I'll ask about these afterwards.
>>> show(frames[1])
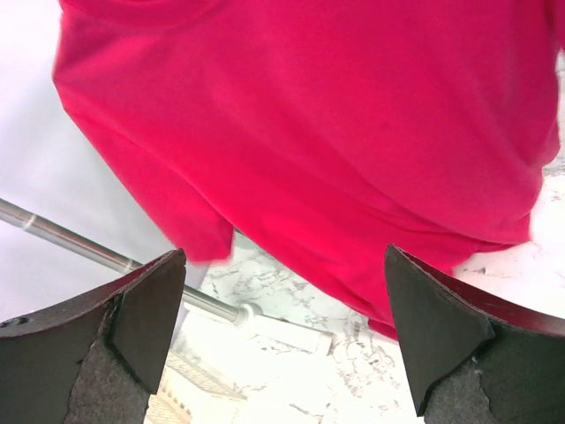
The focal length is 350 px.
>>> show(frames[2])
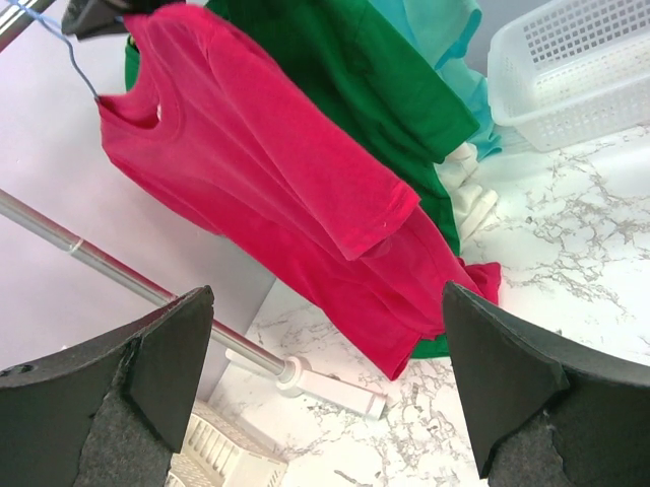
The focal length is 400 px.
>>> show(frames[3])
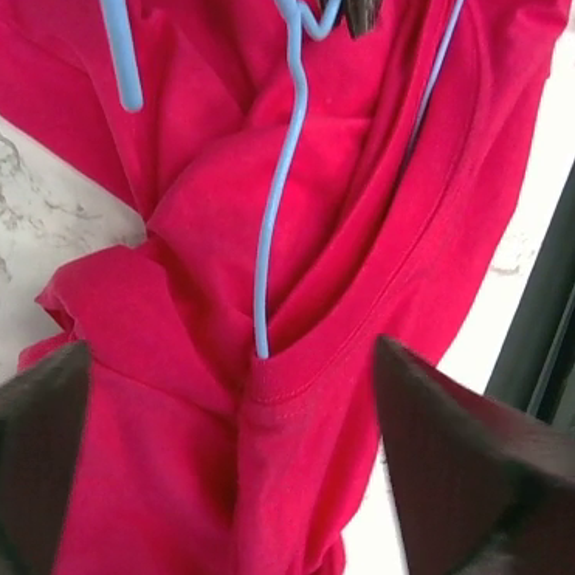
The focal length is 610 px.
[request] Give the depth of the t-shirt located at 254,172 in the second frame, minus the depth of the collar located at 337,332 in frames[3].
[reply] 15.4 cm
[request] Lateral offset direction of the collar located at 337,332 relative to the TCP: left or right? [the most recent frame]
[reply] right
